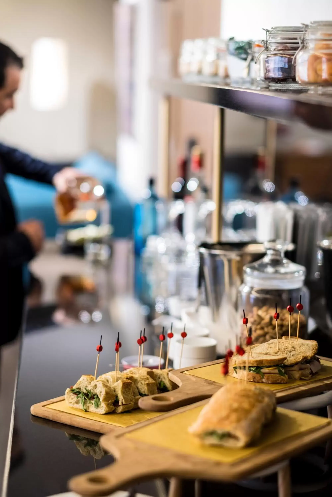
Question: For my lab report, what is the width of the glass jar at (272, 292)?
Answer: Something like 0.5 ft.

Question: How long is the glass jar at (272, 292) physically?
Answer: Approximately 0.7 ft.

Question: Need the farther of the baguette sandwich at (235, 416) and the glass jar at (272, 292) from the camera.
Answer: Probably the glass jar.

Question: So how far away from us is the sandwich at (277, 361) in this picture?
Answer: About 6.2 ft from the camera.

